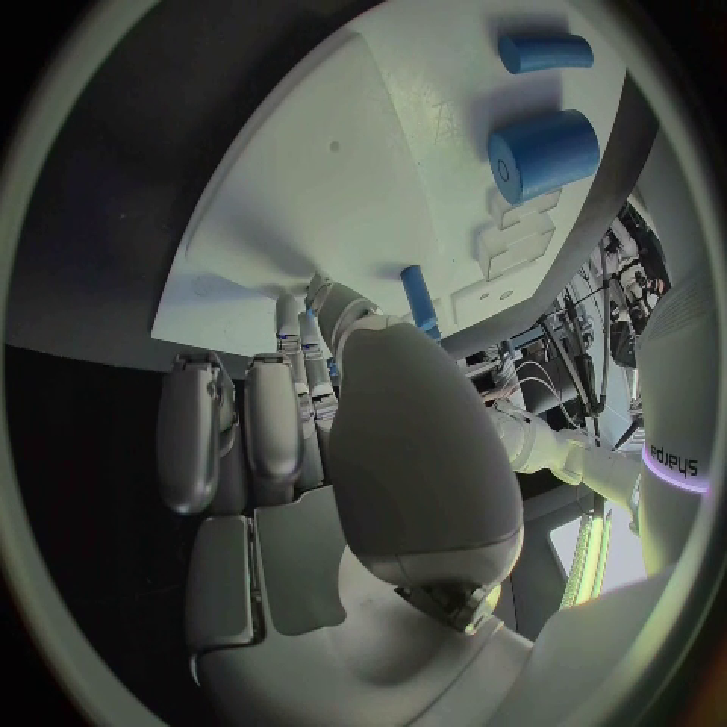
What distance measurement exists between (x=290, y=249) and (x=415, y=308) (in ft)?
0.285

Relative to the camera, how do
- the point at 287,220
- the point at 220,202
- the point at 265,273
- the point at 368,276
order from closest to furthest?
the point at 220,202
the point at 287,220
the point at 265,273
the point at 368,276

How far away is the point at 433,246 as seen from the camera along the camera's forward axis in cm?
14.1

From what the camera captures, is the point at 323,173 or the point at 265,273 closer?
the point at 323,173

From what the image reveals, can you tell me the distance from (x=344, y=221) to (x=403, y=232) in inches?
1.64

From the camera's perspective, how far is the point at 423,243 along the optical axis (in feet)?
0.440

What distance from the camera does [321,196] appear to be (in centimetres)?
8.6

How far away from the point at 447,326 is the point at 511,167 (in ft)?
0.792

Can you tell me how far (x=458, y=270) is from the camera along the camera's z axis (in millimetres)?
179

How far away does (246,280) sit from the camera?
11.5 centimetres

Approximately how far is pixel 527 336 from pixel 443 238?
1.471 m

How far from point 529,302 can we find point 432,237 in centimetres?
35.6

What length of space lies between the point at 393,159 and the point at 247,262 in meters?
0.090

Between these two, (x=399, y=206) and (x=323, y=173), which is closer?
(x=323, y=173)

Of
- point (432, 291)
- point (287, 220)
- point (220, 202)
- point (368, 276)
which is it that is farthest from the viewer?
point (432, 291)

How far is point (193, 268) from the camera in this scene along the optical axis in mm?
106

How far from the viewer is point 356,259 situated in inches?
5.15

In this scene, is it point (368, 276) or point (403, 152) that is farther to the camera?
point (368, 276)

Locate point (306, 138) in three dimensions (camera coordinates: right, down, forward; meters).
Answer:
(-0.020, -0.071, 0.061)

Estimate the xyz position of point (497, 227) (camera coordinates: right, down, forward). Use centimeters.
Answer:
(11.2, -8.6, 12.7)

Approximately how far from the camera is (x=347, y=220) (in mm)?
103

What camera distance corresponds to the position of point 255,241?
9.5 centimetres

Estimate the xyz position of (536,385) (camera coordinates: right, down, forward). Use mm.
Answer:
(1301, 136, 1139)
